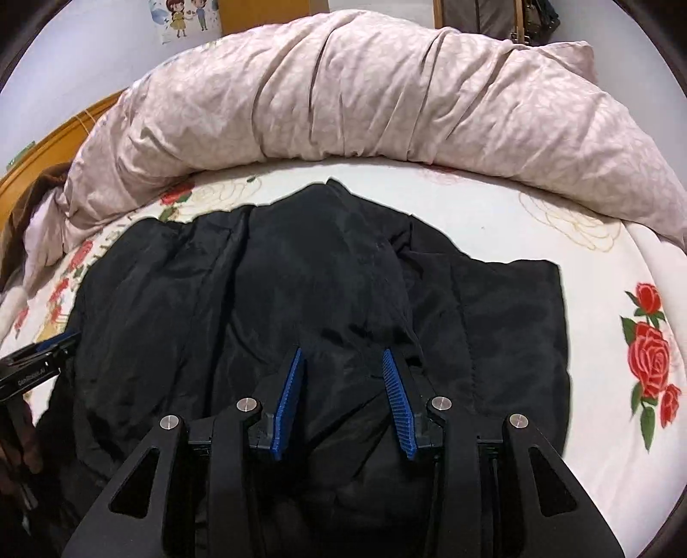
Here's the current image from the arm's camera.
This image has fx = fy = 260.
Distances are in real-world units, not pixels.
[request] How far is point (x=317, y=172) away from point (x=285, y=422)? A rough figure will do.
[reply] 40 centimetres
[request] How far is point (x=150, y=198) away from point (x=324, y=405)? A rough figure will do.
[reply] 63 centimetres
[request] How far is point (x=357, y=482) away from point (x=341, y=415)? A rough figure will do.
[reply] 3 centimetres
